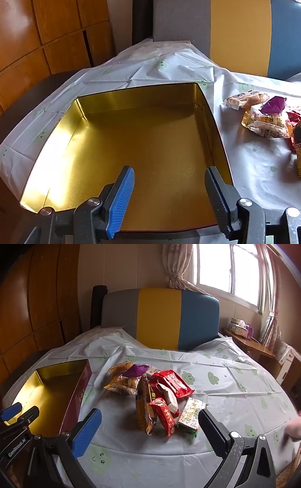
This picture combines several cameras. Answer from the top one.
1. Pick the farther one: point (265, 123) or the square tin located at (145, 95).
I think the square tin located at (145, 95).
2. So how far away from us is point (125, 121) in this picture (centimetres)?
Around 34.2 centimetres.
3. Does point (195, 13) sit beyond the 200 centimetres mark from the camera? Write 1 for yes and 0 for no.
0
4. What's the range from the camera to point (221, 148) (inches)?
Point (221, 148) sits about 7.5 inches away.
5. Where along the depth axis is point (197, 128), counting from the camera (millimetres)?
Estimated at 294 millimetres.
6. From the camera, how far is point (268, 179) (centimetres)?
Somewhere near 18.9 centimetres.
